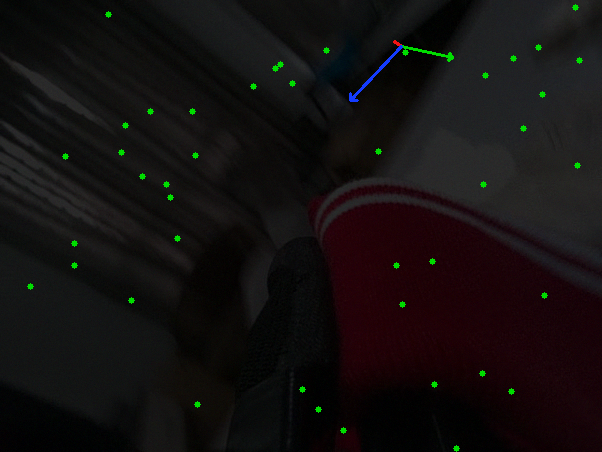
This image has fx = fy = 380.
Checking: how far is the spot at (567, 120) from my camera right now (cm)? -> 33.3 cm.
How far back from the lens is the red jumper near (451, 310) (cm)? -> 5.9 cm.
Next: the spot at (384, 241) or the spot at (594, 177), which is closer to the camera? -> The spot at (384, 241).
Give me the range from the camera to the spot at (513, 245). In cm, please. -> 8.2 cm.
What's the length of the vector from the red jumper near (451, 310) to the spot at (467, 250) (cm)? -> 1.8 cm.
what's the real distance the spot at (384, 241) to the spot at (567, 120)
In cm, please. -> 35.8 cm.
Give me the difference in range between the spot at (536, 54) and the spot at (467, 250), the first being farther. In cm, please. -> 43.2 cm.
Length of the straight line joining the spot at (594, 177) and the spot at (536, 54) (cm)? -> 31.2 cm.
